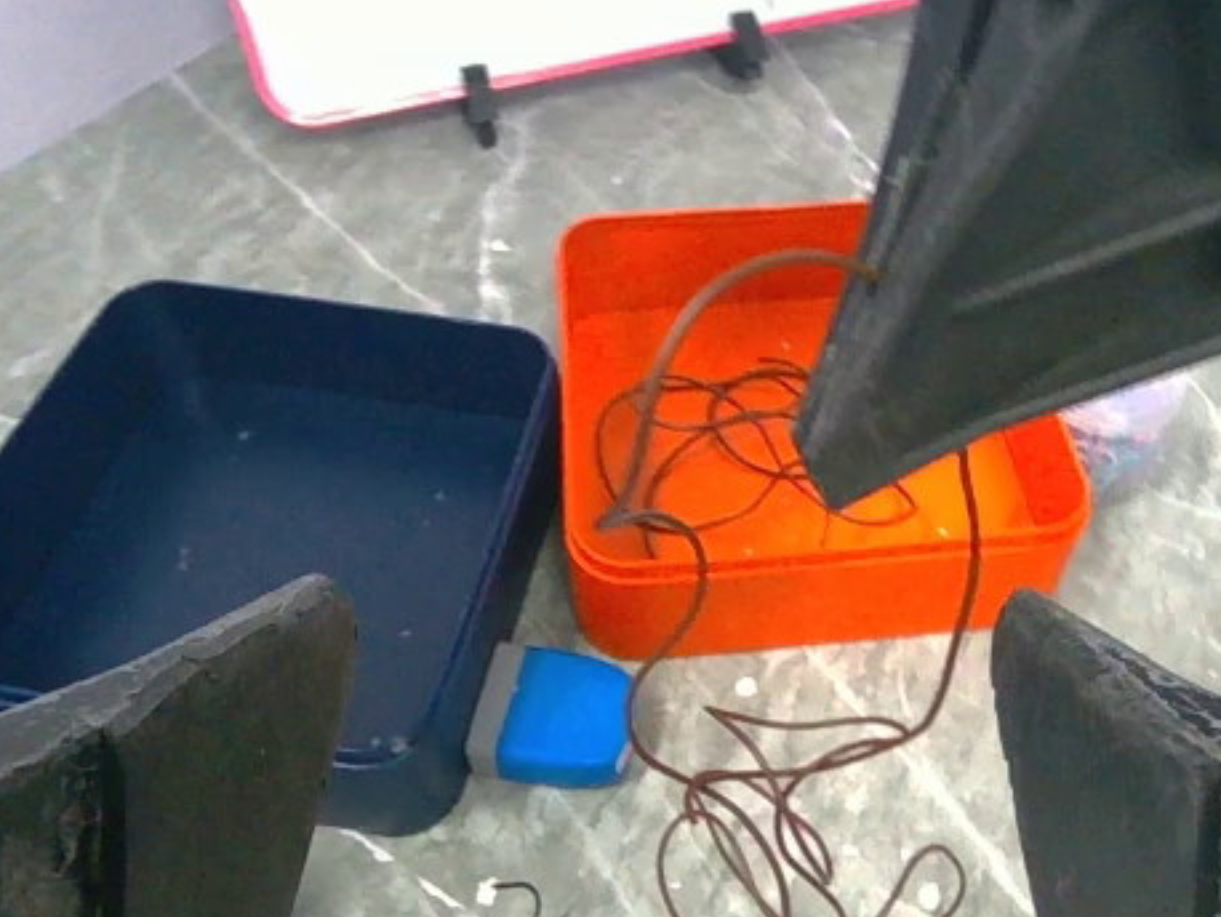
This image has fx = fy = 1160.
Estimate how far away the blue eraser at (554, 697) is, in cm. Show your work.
True span ≈ 4.5 cm
Opposite edges: (542, 782), (562, 651)
Apparent span = sqrt((562 - 542)^2 + (782 - 651)^2) = 133 px
Distance = focal length * true span / apparent span = 1160 * 4.5 / 133 = 39.2 cm
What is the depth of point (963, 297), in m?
0.172
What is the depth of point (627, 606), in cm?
39.4
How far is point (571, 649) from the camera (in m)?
0.423
